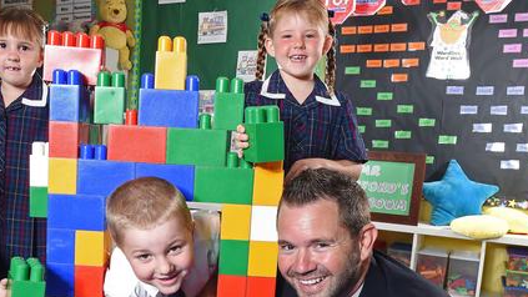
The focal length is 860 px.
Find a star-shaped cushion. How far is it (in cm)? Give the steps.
Location: (456, 195)
Endpoints: (428, 201), (498, 187)
Apparent span = √((498 - 428)² + (201 - 187)²) = 71 px
True span ≈ 32.9 cm
Depth = focal length × true span / apparent span = 860 × 32.9 / 71 = 398.5 cm
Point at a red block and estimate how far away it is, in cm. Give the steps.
Location: (73, 61)
Endpoints: (44, 59), (100, 64)
Apparent span = √((100 - 44)² + (64 - 59)²) = 56 px
True span ≈ 11.6 cm
Depth = focal length × true span / apparent span = 860 × 11.6 / 56 = 178.1 cm
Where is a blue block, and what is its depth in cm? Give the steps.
Location: (171, 175)
Endpoints: (136, 164), (194, 184)
Apparent span = √((194 - 136)² + (184 - 164)²) = 61 px
True span ≈ 12.1 cm
Depth = focal length × true span / apparent span = 860 × 12.1 / 61 = 170.6 cm
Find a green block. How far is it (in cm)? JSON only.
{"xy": [26, 290], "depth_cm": 153.3}
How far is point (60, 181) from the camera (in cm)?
169.8
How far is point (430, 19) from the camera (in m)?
4.01
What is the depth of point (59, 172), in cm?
169.5
